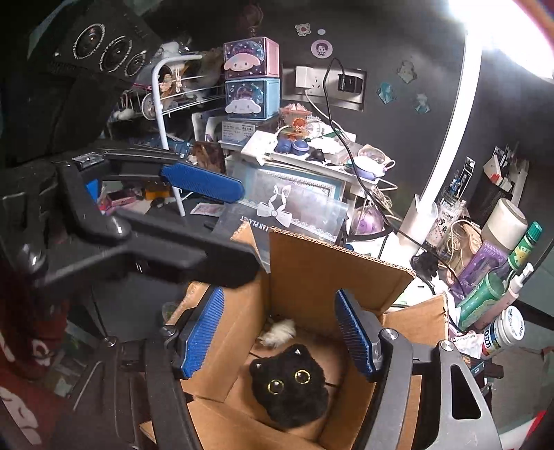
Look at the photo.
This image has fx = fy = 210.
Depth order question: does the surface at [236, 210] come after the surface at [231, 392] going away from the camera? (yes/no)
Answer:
yes
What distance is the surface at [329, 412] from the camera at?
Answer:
0.193 m
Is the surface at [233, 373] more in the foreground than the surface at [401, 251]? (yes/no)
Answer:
yes
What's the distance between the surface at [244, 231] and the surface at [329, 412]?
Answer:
0.243 m
